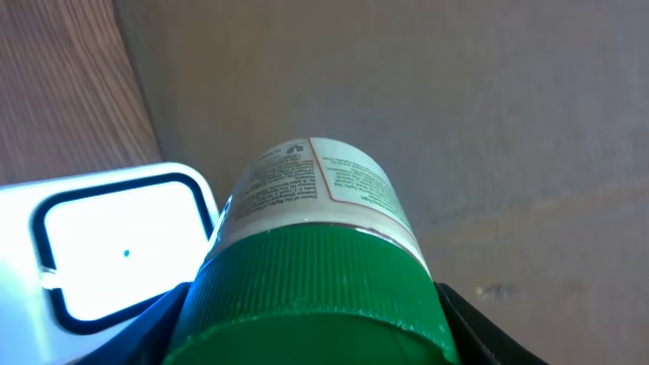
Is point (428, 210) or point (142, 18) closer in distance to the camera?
point (428, 210)

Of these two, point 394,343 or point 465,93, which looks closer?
point 394,343

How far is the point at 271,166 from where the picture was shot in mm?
107

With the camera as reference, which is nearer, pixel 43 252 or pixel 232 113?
pixel 43 252

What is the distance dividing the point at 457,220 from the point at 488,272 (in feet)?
0.108

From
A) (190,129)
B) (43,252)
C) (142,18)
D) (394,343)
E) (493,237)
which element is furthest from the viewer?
(142,18)

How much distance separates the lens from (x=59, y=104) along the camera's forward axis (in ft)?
0.799

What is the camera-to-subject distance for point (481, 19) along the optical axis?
17.4 cm

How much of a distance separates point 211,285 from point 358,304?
0.032 metres

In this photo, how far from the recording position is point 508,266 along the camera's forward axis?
0.586 ft

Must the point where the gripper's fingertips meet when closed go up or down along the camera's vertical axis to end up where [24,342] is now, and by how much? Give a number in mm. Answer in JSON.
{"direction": "down", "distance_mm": 36}

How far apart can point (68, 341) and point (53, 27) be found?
245mm

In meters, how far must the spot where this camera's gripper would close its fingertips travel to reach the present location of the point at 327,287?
0.034

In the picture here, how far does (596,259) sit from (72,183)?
26.6 cm

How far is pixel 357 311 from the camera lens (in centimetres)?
6.0

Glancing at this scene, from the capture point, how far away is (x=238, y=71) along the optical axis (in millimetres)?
271

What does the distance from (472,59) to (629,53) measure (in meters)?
0.065

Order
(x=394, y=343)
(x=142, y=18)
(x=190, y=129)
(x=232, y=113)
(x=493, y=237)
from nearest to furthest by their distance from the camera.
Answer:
(x=394, y=343)
(x=493, y=237)
(x=232, y=113)
(x=190, y=129)
(x=142, y=18)

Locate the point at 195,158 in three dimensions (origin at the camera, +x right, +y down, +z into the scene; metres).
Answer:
(-0.118, -0.021, 0.307)

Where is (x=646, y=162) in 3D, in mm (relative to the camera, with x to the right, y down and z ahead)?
(145, -8, 146)

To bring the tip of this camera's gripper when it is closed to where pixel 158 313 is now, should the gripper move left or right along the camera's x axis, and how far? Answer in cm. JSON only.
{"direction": "left", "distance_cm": 3.5}

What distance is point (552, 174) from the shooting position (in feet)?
0.538

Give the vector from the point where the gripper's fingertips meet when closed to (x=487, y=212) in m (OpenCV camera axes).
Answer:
(0.092, -0.017, 0.087)

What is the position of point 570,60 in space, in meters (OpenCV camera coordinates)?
(0.119, -0.058, 0.156)

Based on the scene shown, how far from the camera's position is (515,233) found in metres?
0.175

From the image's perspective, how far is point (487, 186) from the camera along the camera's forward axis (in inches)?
7.10

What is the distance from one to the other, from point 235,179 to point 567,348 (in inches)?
9.66
